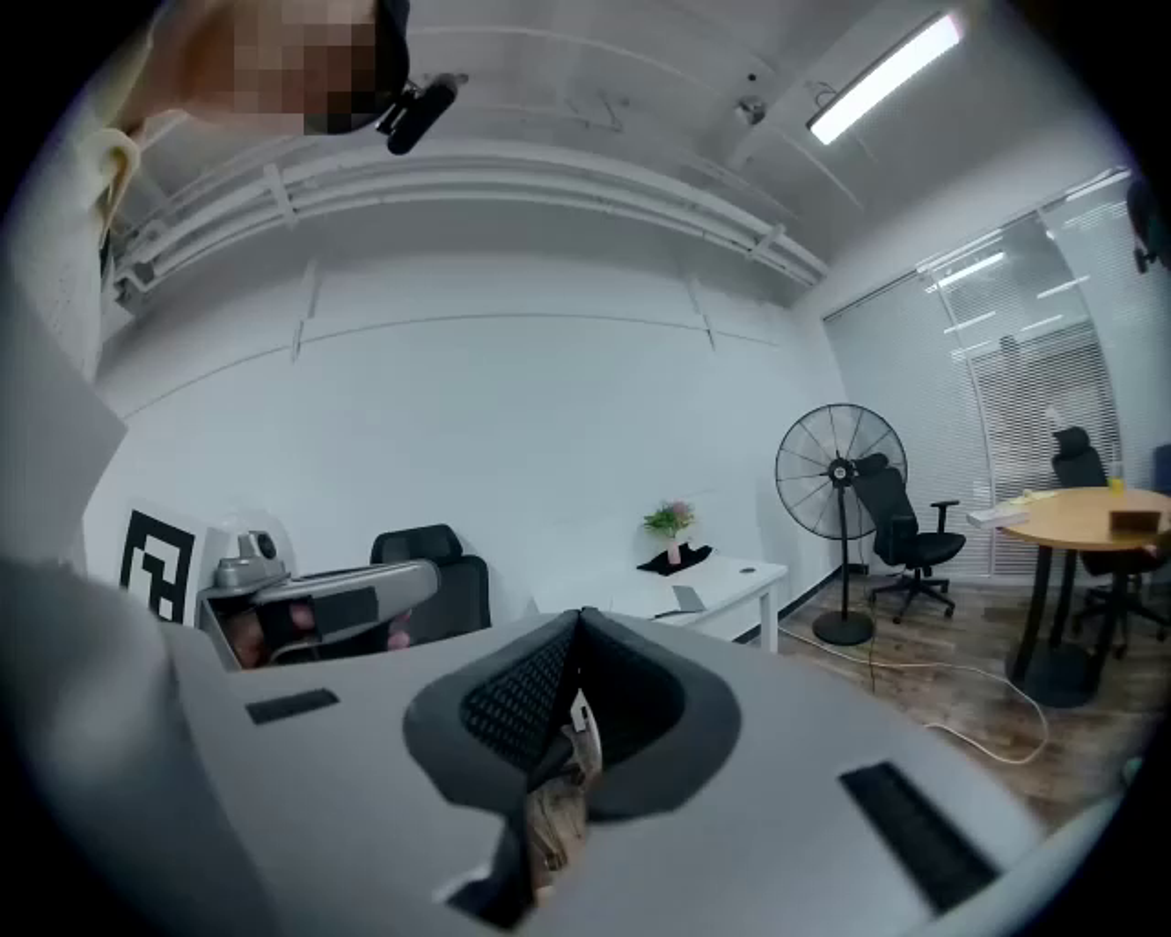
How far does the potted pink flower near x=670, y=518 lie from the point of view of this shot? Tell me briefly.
About 126.5 cm from the camera.

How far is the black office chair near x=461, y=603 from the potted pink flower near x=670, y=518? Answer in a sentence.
It comes to 97.2 cm.

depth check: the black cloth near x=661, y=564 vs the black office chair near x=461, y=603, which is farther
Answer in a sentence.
The black cloth is the farther one.

